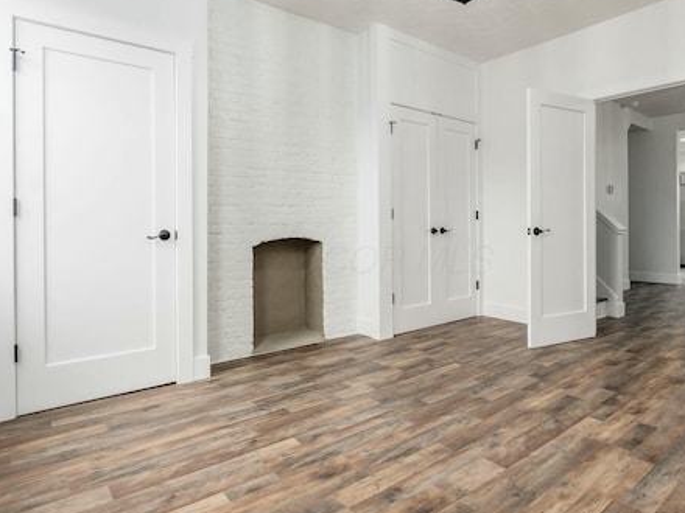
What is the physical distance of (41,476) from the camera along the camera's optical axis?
197cm

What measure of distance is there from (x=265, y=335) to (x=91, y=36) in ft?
8.34

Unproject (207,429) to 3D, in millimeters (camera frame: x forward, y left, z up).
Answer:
(2320, 646, -853)

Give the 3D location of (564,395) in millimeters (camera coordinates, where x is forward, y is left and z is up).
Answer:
(2487, -1287, -805)

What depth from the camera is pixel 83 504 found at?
1.74m

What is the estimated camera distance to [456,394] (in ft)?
8.51

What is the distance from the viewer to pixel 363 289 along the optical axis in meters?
4.21

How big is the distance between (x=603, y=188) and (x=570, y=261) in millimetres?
2183

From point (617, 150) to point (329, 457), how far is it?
571 cm

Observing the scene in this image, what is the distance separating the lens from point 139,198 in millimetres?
2943

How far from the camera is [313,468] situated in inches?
73.6

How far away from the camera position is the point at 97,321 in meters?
2.84

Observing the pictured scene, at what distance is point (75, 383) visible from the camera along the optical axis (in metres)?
2.77

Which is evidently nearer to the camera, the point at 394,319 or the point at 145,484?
the point at 145,484

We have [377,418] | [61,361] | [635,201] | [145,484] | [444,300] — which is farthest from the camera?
[635,201]

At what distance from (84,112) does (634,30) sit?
4.08 metres

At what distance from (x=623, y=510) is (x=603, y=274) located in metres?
3.89

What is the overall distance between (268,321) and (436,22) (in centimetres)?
303

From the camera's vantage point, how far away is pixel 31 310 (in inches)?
105

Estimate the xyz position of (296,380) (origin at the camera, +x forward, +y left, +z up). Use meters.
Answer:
(3.01, 0.28, -0.81)

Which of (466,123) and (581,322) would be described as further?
(466,123)

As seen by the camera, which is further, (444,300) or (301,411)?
(444,300)

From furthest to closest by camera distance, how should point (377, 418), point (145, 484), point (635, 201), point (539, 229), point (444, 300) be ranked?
point (635, 201), point (444, 300), point (539, 229), point (377, 418), point (145, 484)
